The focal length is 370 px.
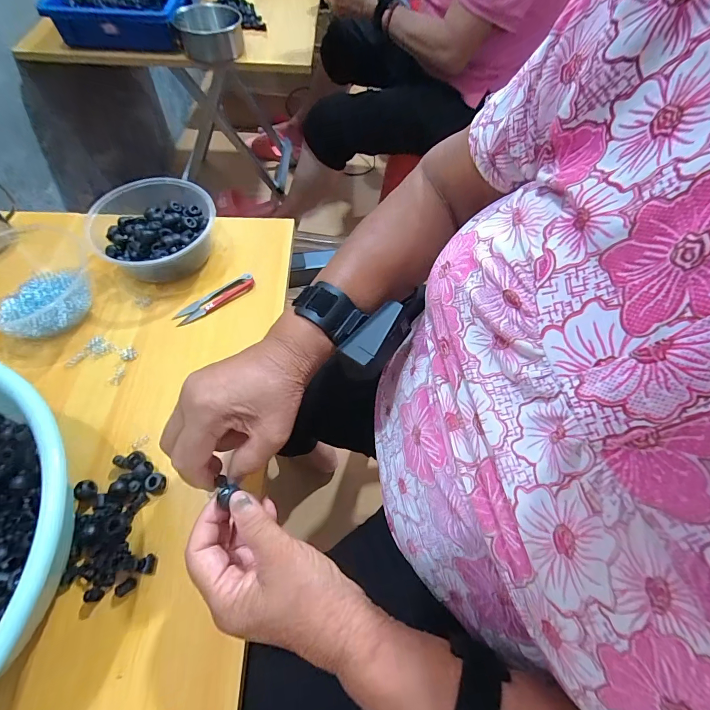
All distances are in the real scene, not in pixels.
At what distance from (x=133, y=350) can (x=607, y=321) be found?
42.7 cm

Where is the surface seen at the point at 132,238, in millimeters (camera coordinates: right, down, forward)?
(-258, -135, 424)

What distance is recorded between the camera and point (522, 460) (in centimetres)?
18.5

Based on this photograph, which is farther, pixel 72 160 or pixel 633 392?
pixel 72 160

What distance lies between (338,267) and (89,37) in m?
0.817

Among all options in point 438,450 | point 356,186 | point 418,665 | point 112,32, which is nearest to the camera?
point 418,665

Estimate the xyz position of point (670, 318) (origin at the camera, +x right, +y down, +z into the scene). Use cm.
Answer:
(12.4, -1.4, 14.3)

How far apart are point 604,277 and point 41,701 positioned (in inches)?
18.28

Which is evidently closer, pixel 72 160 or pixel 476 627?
pixel 476 627

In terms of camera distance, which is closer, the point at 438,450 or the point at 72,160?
the point at 438,450

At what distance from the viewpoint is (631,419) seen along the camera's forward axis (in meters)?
0.149

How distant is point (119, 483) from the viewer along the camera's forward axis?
0.325 m

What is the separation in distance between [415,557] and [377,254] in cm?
25.1

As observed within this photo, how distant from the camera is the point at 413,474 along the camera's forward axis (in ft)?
0.928

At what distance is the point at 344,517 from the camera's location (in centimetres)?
78.3

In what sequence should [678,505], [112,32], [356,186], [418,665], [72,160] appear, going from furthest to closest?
1. [356,186]
2. [72,160]
3. [112,32]
4. [418,665]
5. [678,505]

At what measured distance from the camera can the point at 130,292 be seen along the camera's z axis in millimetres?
447

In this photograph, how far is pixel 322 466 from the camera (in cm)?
79.0

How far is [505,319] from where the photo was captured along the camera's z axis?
0.194 m

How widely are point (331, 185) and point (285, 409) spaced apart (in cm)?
106.8

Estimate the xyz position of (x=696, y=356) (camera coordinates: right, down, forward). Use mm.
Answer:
(127, 1, 136)

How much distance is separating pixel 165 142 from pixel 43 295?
114.6 cm

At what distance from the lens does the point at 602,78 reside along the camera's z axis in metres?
0.171
